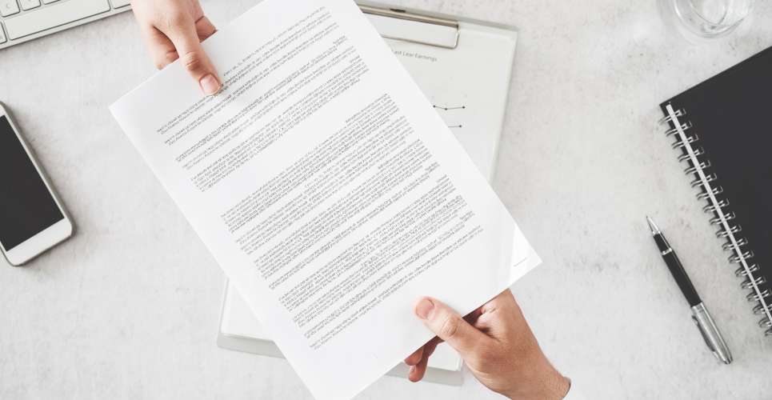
Input: How wide should I open the fingers to get around the black ballpoint pen seen at [691, 297]?
Output: 0.4 inches
Input: In the real world, how long is the black ballpoint pen seen at [691, 297]?
Output: 5.6 inches
Input: What's the camera depth reading for the clipboard clip seen at [421, 18]?
Output: 23.4 inches
